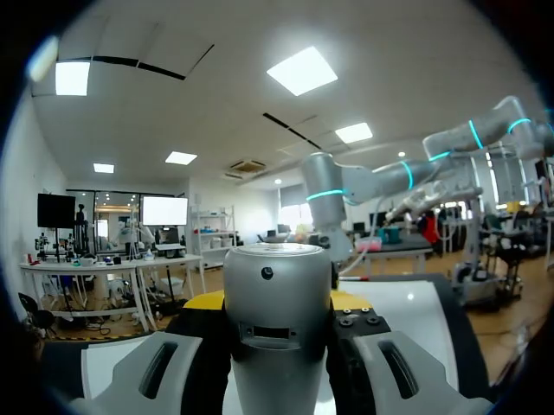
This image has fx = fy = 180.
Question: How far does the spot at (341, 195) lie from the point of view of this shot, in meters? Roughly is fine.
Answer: I'd estimate 0.45 m.

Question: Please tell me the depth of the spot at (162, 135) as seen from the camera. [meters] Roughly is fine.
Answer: About 2.38 m.

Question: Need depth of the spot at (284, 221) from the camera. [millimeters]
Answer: I'd say 6186 mm.

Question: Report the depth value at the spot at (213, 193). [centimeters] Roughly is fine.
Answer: I'd estimate 516 cm.

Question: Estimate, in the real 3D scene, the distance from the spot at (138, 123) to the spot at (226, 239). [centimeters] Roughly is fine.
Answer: It comes to 385 cm.

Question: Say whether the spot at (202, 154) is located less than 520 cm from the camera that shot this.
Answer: yes

